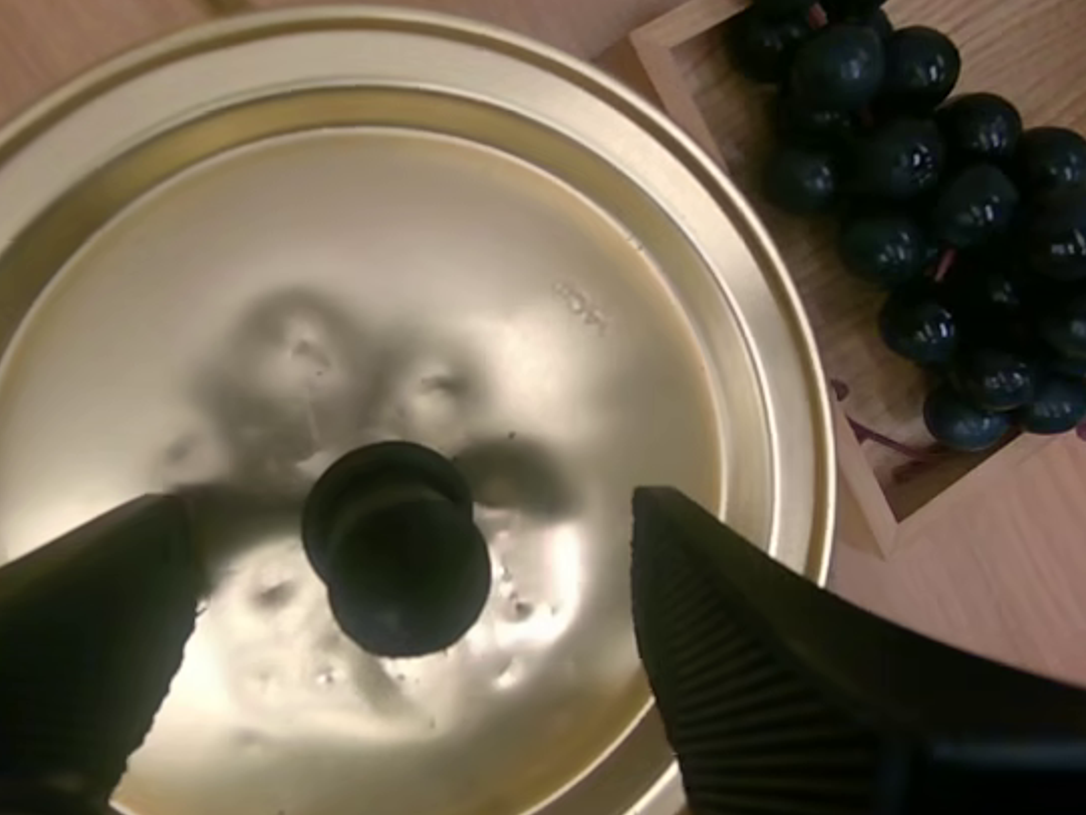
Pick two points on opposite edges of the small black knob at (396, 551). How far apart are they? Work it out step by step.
True size ≈ 3.3 cm
Edges: (364, 449), (429, 651)
Size in pixels = √((429 − 364)² + (651 − 449)²) = 212 px
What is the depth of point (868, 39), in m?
0.18
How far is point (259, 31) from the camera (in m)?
0.12
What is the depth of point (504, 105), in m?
0.13
